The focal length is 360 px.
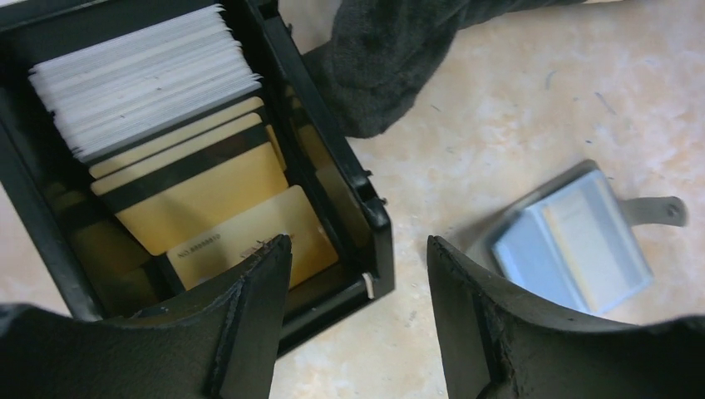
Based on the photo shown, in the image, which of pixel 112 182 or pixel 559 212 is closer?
pixel 112 182

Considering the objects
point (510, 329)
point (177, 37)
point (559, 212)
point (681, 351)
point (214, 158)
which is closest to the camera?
point (681, 351)

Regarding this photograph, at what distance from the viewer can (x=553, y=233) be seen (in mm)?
254

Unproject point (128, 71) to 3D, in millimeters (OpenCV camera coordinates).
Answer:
(-102, -57, 158)

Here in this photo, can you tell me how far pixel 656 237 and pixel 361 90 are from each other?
0.277 meters

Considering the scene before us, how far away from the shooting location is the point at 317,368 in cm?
21.7

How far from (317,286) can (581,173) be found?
0.217 metres

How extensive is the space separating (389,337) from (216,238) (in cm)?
12.3

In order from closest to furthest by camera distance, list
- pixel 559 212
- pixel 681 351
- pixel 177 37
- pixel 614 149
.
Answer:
pixel 681 351, pixel 177 37, pixel 559 212, pixel 614 149

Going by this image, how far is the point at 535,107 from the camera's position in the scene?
0.274 metres

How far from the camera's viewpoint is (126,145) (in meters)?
0.159

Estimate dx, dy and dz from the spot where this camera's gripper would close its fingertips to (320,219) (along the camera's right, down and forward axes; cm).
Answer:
(-2.2, -0.8, 6.3)

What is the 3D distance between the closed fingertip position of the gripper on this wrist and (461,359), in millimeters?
63

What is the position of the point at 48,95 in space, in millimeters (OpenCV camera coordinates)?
(-131, -44, 150)

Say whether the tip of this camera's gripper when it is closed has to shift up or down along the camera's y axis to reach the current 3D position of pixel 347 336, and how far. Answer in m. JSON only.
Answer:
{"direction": "down", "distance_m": 0.066}

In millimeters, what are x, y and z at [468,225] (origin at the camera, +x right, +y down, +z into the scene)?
(77, 18, 250)

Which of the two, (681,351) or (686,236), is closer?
(681,351)

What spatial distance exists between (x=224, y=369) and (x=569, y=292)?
248mm

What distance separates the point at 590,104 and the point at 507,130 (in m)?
0.084

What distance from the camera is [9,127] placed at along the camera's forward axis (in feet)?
0.423

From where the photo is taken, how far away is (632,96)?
0.980 ft

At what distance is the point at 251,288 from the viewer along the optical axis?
0.094 metres

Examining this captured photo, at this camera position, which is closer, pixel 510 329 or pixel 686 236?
pixel 510 329

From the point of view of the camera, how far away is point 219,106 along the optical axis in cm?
16.9

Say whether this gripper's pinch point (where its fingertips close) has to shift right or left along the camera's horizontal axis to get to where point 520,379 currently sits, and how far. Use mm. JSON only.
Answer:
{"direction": "right", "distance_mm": 29}

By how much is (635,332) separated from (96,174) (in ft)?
0.641

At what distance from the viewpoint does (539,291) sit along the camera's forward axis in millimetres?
218
